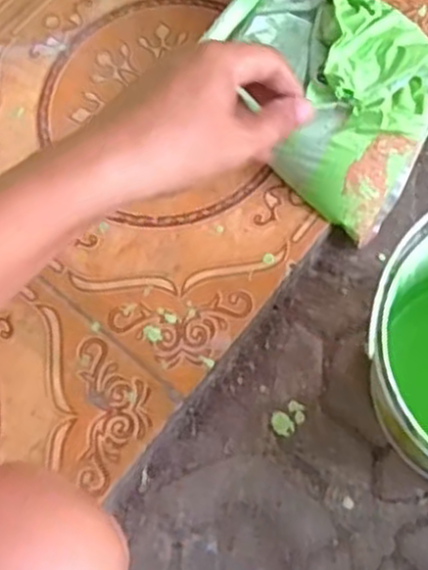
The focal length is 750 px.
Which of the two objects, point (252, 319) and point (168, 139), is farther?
point (252, 319)

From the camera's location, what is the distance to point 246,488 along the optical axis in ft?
2.099

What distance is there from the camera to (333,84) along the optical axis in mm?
634

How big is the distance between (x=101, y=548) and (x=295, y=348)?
1.170 ft

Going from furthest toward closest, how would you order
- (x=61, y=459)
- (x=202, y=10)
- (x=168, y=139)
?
1. (x=202, y=10)
2. (x=61, y=459)
3. (x=168, y=139)

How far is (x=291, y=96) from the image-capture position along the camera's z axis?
0.421 meters

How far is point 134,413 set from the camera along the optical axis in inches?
25.18

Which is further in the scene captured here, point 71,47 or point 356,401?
point 71,47

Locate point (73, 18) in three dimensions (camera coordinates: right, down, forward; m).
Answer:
(-0.144, -0.274, 0.756)

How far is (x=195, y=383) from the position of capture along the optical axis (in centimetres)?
64.2

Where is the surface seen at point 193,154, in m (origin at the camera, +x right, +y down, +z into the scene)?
(-0.010, -0.063, 0.359)

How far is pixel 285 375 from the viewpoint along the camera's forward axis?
2.152 ft

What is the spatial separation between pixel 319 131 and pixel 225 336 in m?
0.194

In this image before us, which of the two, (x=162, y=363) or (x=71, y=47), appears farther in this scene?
(x=71, y=47)

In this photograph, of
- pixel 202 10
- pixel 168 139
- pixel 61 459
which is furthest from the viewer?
pixel 202 10

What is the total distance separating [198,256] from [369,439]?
21.2 centimetres

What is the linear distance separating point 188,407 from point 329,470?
0.421ft

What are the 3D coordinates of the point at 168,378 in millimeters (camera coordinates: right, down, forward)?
(-36, 76, 643)

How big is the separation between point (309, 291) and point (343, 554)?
213mm

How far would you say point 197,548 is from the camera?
0.630 meters

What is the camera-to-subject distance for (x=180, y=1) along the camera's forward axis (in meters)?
0.745

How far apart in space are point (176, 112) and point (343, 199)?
0.323 metres

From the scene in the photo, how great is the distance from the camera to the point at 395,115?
2.089ft
